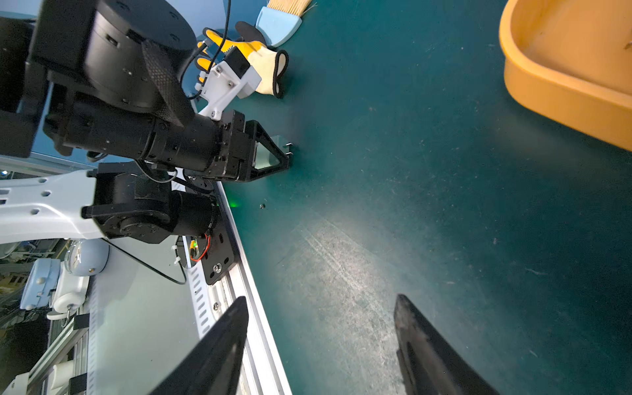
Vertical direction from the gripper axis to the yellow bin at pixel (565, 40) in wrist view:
up
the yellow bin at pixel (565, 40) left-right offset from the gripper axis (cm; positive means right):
20.6
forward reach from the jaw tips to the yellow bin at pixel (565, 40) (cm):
16.0
